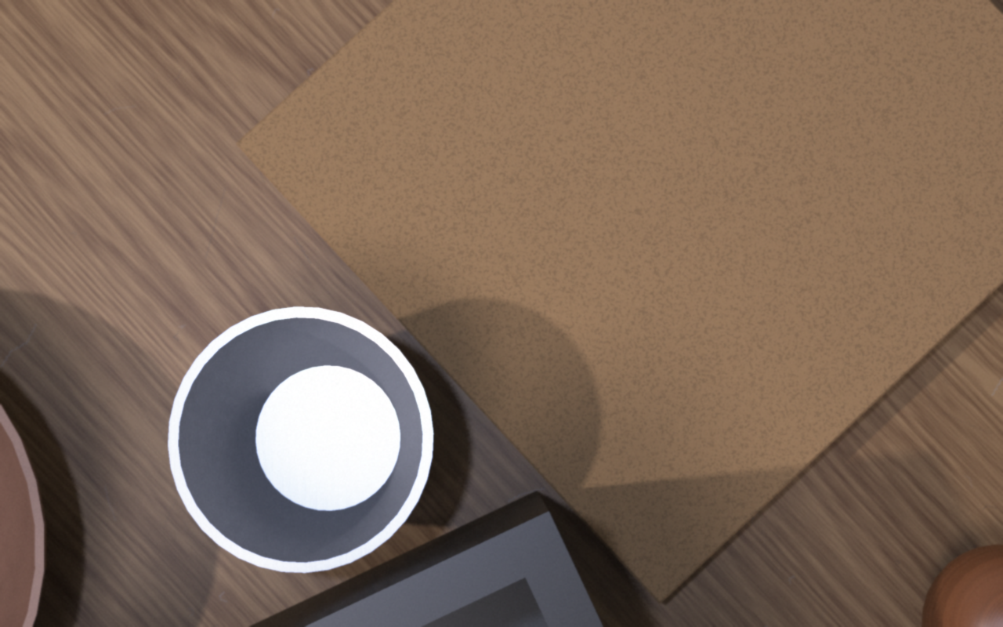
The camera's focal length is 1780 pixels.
Estimate the distance from the camera to the spot at x=547, y=425. 63.9 cm.
If you measured straight from the cup @ x=300, y=440 to the spot at x=441, y=509 with a ruler, what would you get? 5.8 cm.
What is the distance between the camera and the cup @ x=300, y=440? 65.7 cm.
How far away does the spot at x=915, y=19 sit from the point where this was shot? 64.8 cm.
Next, the distance between the spot at x=968, y=225 and the spot at x=823, y=321. 6.3 cm.
How far away from the viewer does the spot at x=441, y=509 sit? 65.9 cm.
What's the distance between the spot at x=534, y=48 and the spot at x=547, y=425? 13.8 cm.
Now find how far the spot at x=915, y=19 is from the spot at x=796, y=115. 5.6 cm.
